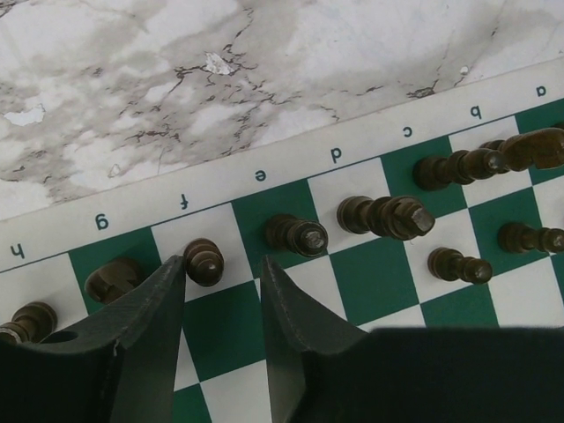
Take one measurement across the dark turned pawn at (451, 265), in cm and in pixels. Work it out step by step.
True span ≈ 2.8 cm
Edge pixels: (428, 258), (490, 278)
Span in pixels = √((490 - 428)² + (278 - 258)²) = 65 px
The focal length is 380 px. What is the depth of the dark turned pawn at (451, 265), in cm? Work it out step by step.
Depth = focal length × true span / span in pixels = 380 × 2.8 / 65 = 16.4 cm
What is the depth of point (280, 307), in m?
0.093
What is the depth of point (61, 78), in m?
0.165
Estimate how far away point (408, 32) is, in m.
0.183
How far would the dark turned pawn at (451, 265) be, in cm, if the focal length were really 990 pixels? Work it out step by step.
Depth = focal length × true span / span in pixels = 990 × 2.8 / 65 = 42.6 cm
